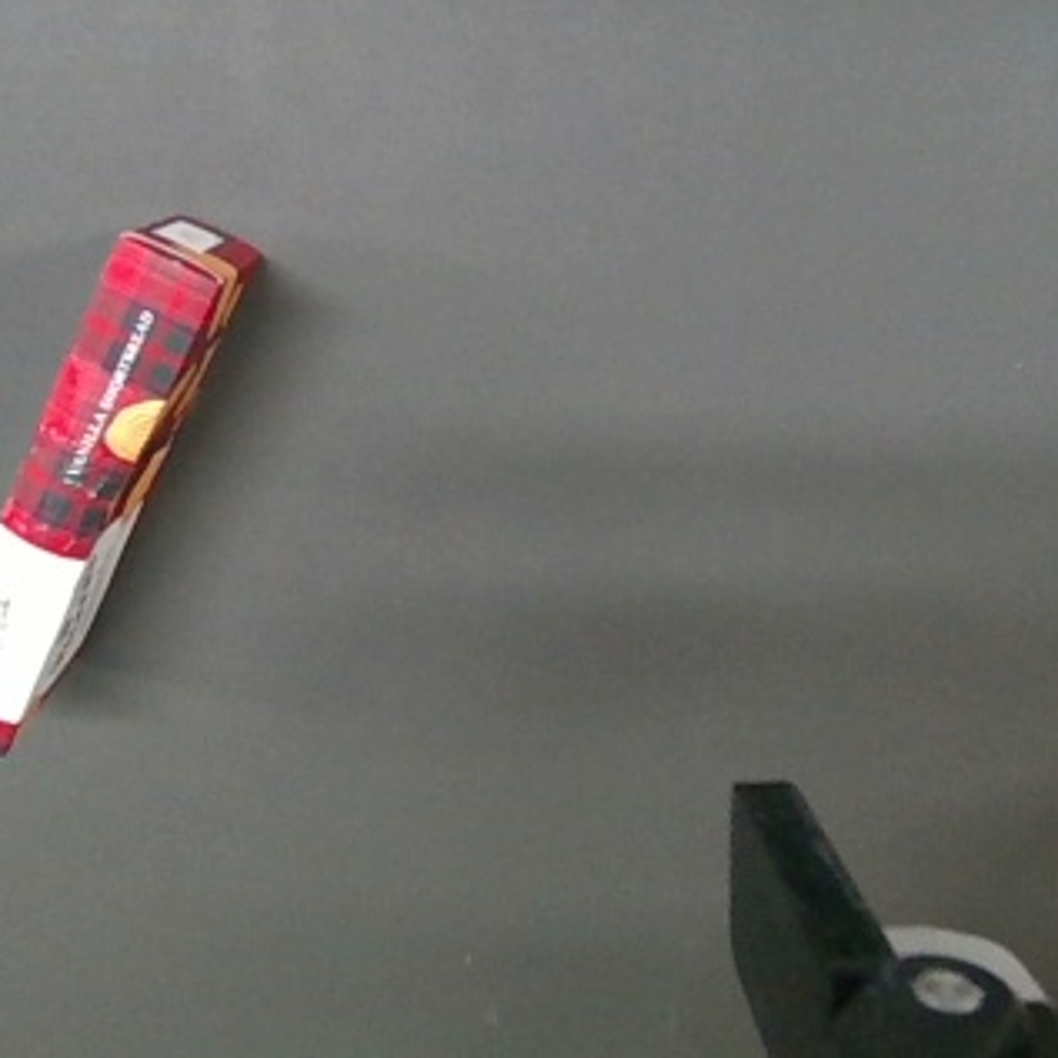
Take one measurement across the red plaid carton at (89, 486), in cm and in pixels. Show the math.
Real size ~ 4.9 cm
Edges: (26, 457), (141, 510)
Apparent size = sqrt((141 - 26)**2 + (510 - 457)**2) = 127 px
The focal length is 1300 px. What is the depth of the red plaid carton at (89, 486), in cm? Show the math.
Depth = focal length * real size / apparent size = 1300 * 4.9 / 127 = 50.2 cm
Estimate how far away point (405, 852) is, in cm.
60.6
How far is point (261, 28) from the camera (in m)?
0.532
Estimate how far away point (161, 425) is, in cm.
49.0
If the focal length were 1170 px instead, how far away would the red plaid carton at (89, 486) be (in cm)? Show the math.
Depth = focal length * real size / apparent size = 1170 * 4.9 / 127 = 45.1 cm
